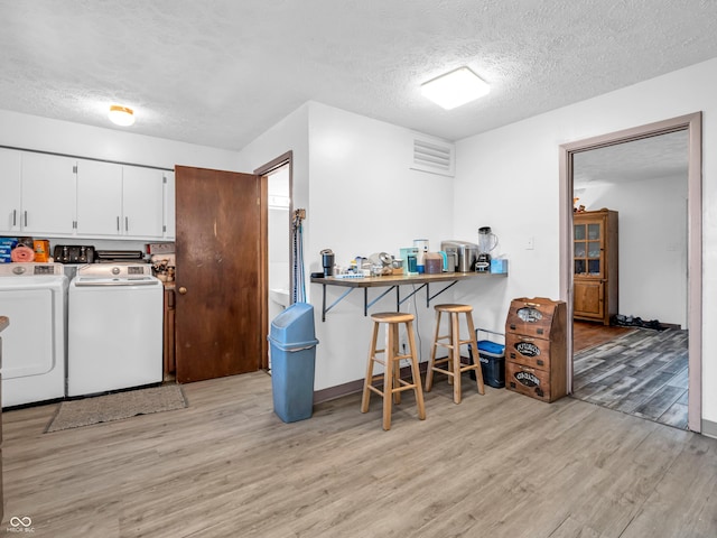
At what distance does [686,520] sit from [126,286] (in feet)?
13.8

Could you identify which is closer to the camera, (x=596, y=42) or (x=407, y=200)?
(x=596, y=42)

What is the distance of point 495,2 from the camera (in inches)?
77.7

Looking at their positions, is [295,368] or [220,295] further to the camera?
[220,295]

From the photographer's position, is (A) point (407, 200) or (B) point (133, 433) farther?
(A) point (407, 200)

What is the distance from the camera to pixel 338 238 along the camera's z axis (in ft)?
11.0

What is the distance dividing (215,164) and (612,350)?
18.3 ft

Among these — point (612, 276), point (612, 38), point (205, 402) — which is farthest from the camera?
point (612, 276)

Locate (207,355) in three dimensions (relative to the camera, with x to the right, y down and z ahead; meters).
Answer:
(-1.55, 0.89, 3.82)

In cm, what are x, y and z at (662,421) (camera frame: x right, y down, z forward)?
(226, 114, 276)

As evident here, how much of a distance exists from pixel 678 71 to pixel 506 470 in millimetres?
3013

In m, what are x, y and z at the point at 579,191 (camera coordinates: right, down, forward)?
(4.21, -1.48, 7.07)

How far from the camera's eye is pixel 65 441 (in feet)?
8.23

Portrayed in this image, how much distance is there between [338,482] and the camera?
2.05 meters

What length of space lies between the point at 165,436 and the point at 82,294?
1.58 meters

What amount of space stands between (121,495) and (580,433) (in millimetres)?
2889

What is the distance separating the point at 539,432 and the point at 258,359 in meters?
2.83

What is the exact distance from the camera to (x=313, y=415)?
292 cm

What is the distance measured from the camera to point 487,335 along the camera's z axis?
3965mm

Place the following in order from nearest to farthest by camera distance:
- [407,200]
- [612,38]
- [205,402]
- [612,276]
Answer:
[612,38] < [205,402] < [407,200] < [612,276]

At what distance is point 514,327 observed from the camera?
3.39 m

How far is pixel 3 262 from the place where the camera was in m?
3.38

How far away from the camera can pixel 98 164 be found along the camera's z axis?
379 cm
